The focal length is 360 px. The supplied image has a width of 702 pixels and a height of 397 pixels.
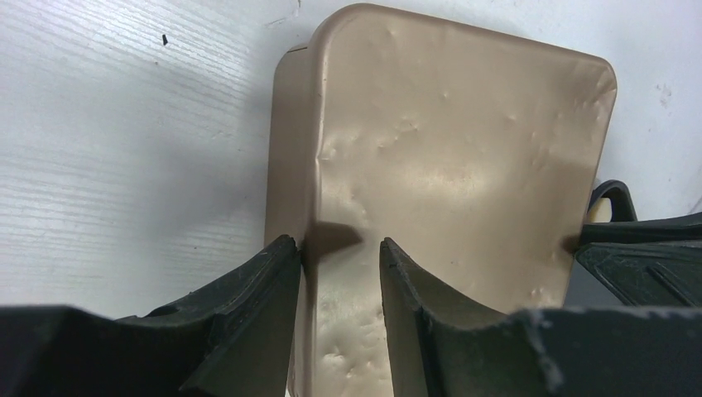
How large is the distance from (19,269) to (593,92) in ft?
0.954

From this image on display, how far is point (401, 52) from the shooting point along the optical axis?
5.58 inches

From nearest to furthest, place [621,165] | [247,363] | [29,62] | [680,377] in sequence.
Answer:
[680,377]
[247,363]
[29,62]
[621,165]

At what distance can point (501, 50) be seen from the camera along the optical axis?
0.530ft

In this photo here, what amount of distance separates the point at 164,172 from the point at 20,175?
0.173 ft

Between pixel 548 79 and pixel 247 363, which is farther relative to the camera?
pixel 548 79

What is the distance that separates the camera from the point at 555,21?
0.265 meters

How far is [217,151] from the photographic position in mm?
177

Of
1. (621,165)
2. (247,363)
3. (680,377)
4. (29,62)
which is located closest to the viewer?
(680,377)

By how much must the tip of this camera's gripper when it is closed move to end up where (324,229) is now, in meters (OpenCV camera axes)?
(-0.005, -0.006, -0.006)

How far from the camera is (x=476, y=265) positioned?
0.185 m

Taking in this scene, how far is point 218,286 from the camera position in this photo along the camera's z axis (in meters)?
0.092

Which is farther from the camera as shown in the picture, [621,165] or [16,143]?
[621,165]

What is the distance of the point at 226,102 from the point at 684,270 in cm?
25.5

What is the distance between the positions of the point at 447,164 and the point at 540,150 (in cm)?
6.1

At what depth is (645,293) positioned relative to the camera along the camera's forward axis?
0.654 feet

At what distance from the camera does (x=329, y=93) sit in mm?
134

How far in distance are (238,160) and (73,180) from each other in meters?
0.071

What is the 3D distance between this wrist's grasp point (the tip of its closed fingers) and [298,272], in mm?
20

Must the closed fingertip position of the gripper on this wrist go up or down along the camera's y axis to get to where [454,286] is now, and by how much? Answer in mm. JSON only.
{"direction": "down", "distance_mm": 26}

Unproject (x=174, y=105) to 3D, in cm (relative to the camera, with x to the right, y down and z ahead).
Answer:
(-8.0, -4.5, 16.3)

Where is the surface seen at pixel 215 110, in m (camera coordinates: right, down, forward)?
(-0.064, -0.045, 0.172)

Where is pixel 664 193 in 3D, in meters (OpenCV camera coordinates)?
(0.386, -0.011, 0.433)

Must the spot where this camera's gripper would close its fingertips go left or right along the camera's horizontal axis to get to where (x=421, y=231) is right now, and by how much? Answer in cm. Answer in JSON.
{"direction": "right", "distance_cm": 3.9}

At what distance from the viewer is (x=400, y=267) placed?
10.5 centimetres
